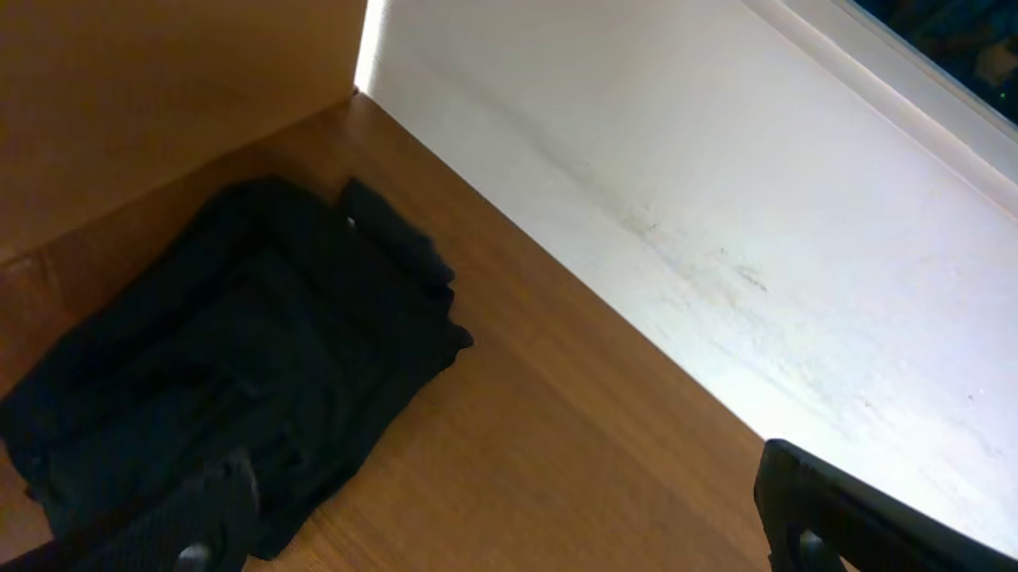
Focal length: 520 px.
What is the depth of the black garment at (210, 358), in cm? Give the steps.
True size ≈ 23.3 cm
Edges: (132, 284), (342, 483)
Apparent size = √((342 - 132)² + (483 - 284)²) = 289 px
Distance = focal length × true size / apparent size = 520 × 23.3 / 289 = 41.9 cm
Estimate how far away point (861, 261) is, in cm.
46.7
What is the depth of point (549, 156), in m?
0.598
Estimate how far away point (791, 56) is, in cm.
40.9
